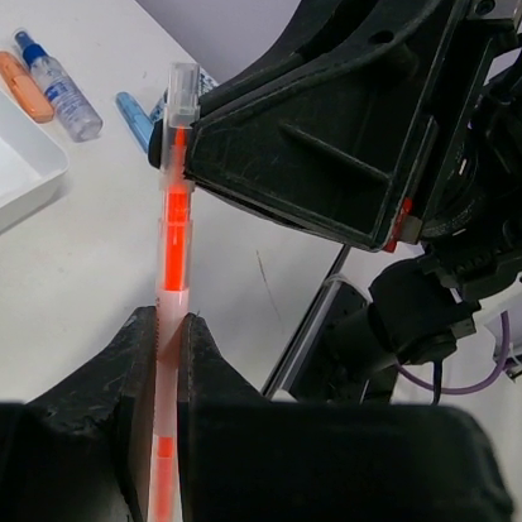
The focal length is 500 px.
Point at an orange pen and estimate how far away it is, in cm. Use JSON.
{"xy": [10, 68], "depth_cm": 47.3}
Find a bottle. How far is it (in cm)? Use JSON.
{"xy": [81, 120], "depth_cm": 47.4}
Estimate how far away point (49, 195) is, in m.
0.416
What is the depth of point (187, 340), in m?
0.117
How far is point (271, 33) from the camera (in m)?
0.668
